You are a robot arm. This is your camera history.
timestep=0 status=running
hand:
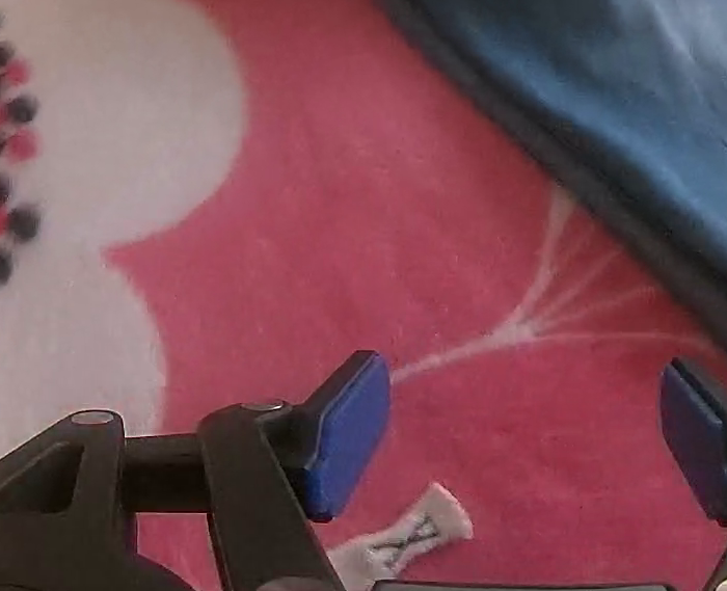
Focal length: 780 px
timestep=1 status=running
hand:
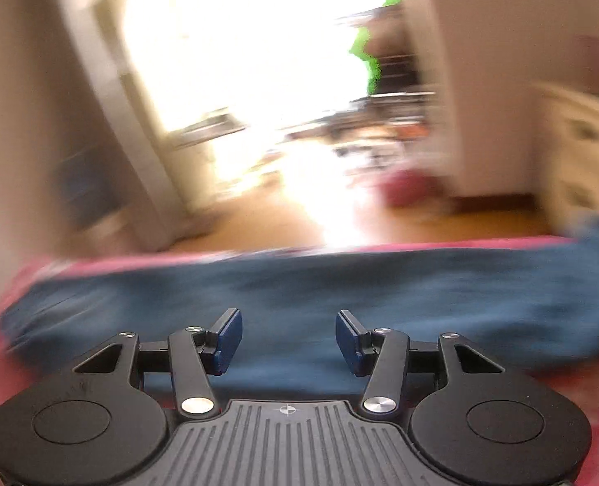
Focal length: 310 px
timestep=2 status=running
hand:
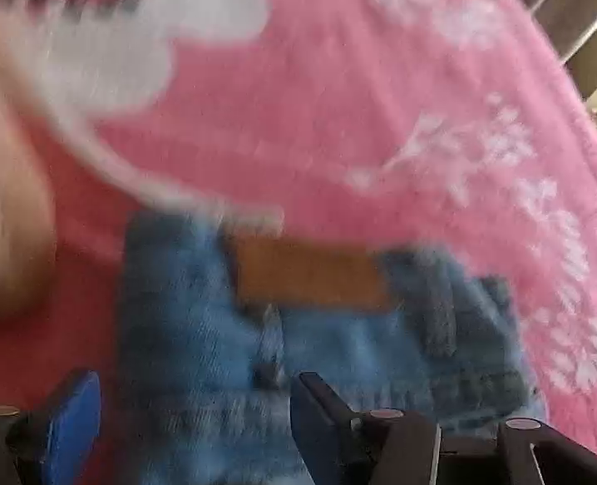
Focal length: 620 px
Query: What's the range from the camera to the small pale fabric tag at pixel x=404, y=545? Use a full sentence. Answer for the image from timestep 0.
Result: From the lens, the small pale fabric tag at pixel x=404, y=545 is about 20.1 cm away.
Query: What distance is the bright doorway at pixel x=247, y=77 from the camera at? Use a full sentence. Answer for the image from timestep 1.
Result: Along the camera's viewing axis, the bright doorway at pixel x=247, y=77 is 239.1 cm out.
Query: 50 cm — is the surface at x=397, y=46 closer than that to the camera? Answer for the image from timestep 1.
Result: Nope
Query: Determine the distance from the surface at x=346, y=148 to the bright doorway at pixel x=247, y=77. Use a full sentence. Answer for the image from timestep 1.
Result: The distance separating the surface at x=346, y=148 and the bright doorway at pixel x=247, y=77 is roughly 126.2 cm.
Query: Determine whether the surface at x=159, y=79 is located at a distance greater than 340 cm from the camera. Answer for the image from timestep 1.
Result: Nope
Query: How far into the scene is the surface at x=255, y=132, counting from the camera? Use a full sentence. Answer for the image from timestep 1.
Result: The estimated depth of the surface at x=255, y=132 from the camera is 235.2 cm.
